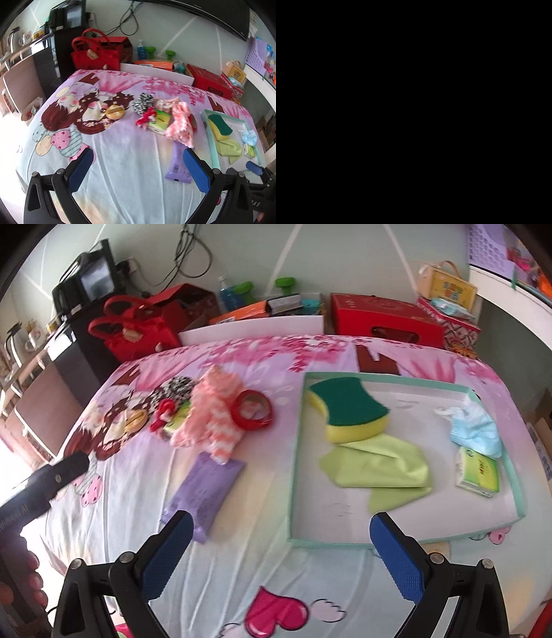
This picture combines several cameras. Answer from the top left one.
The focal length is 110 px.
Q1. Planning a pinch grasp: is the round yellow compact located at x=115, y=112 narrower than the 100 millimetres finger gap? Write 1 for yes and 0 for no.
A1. 1

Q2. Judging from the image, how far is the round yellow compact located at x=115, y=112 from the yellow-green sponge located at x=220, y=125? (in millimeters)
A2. 330

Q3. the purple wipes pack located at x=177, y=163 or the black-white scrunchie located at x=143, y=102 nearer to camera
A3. purple wipes pack

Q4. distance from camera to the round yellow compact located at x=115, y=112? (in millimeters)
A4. 282

